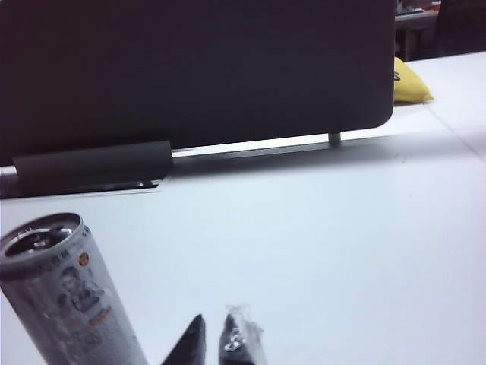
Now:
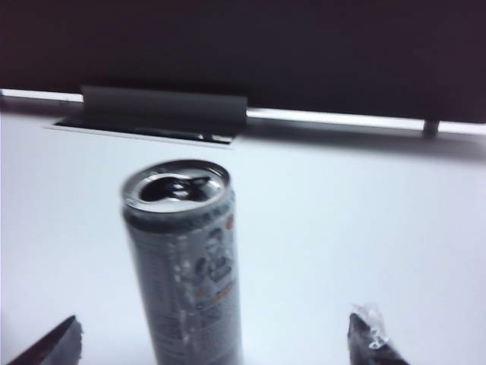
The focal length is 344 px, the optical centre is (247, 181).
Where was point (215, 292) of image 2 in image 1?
[86, 321]
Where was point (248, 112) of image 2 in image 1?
[174, 154]
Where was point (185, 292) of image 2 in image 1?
[57, 325]
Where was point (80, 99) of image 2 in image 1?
[15, 171]
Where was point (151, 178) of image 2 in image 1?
[19, 236]
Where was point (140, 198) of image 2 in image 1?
[5, 255]
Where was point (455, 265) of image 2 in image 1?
[340, 255]
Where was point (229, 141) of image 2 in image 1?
[157, 184]
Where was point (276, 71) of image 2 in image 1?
[191, 113]
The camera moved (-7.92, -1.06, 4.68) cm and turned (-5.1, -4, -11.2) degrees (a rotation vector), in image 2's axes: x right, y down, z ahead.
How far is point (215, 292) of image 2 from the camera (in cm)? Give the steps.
Same point in image 1: (86, 321)
Lens distortion: small
Corrected for the turn = (86, 321) rotated by (5.1, 4, 11.2) degrees = (99, 254)
Parallax in x = 99 - 215 = -116 px
Pixels from centre = 99 - 247 = -148 px
Depth = (focal length * move right - pixels from centre * move ahead) / parallax = (344 * (-7.92) - (-148) * 4.68) / (-116) = (-2724.48 - (-692.64)) / (-116) = -2031.84 / (-116) = 17.5 cm
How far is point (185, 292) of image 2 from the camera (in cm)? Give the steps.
Same point in image 1: (57, 325)
Lens distortion: small
Corrected for the turn = (57, 325) rotated by (5.1, 4, 11.2) degrees = (72, 252)
Parallax in x = 72 - 185 = -113 px
Pixels from centre = 72 - 247 = -175 px
Depth = (focal length * move right - pixels from centre * move ahead) / parallax = (344 * (-7.92) - (-175) * 4.68) / (-113) = (-2724.48 - (-819)) / (-113) = -1905.48 / (-113) = 16.9 cm
